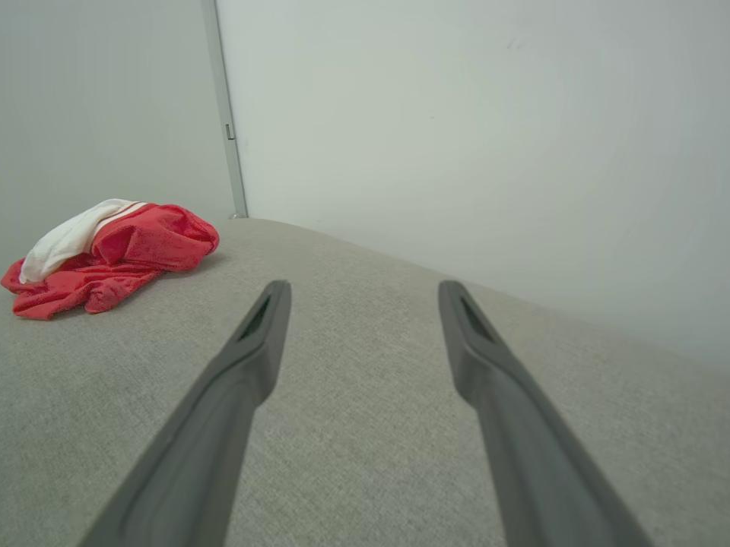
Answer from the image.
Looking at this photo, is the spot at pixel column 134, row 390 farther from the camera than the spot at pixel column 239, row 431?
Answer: Yes
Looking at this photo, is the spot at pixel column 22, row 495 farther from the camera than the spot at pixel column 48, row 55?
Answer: No
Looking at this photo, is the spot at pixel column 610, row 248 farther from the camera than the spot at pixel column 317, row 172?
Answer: No
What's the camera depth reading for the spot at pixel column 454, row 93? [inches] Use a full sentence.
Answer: From the lens, the spot at pixel column 454, row 93 is about 20.9in away.
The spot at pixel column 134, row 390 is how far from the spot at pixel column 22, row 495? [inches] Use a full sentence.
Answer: The direct distance between the spot at pixel column 22, row 495 and the spot at pixel column 134, row 390 works out to 3.2in.
